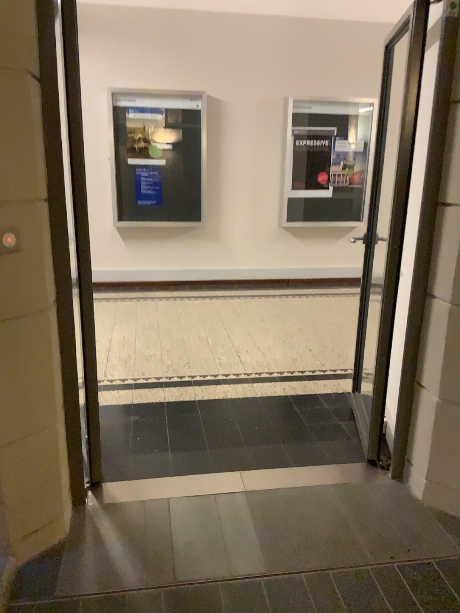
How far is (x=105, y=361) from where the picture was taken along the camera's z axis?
3799 mm

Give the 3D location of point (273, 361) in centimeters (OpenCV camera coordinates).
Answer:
(33, 47, 386)

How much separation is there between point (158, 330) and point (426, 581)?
307 centimetres

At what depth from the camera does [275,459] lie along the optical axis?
101 inches

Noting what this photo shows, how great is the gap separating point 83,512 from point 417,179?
197cm

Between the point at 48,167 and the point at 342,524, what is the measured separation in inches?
71.4

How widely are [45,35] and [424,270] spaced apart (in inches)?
67.4

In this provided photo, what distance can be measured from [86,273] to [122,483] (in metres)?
0.99

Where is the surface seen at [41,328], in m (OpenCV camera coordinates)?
(-0.67, 0.10, 1.80)

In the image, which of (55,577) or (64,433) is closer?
(55,577)

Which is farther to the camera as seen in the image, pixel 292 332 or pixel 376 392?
pixel 292 332

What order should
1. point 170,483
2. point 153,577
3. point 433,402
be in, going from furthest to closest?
point 170,483, point 433,402, point 153,577

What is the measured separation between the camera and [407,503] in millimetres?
2240

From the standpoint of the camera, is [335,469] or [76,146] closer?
[76,146]

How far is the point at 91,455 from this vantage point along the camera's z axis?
2275mm

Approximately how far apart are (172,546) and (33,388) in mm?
812

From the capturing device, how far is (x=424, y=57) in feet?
6.57

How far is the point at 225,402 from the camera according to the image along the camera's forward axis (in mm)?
3203

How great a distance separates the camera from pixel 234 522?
83.2 inches

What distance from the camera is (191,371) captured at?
364 cm

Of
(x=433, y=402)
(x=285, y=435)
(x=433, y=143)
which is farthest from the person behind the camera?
(x=285, y=435)

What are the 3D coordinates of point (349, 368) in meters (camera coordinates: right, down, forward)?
(0.88, 0.50, 3.72)

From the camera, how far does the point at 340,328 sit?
15.2 ft
